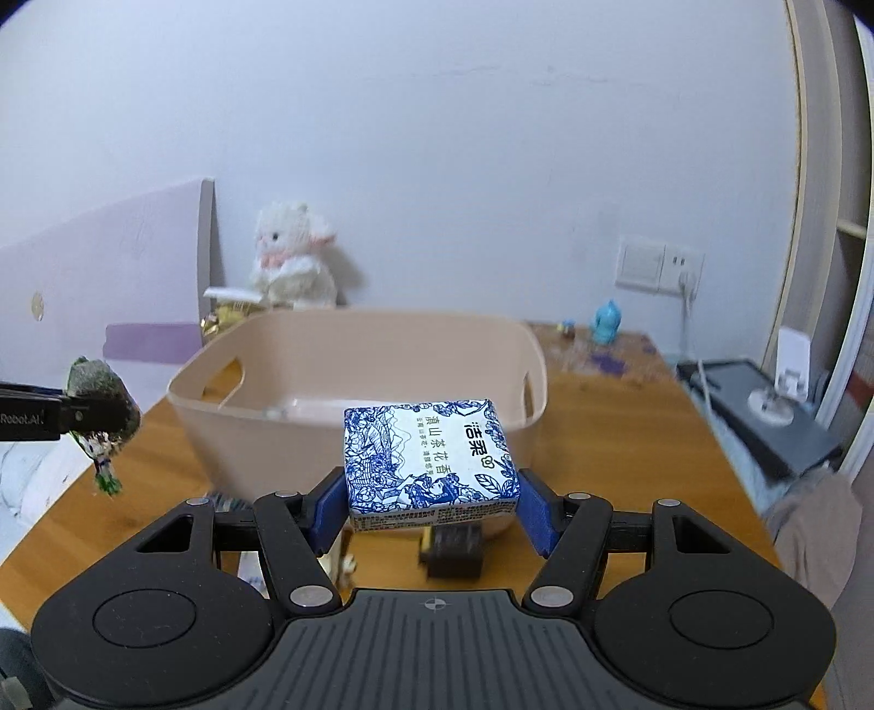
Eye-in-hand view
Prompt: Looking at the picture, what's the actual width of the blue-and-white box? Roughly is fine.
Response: 6 centimetres

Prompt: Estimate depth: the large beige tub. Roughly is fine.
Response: 45 centimetres

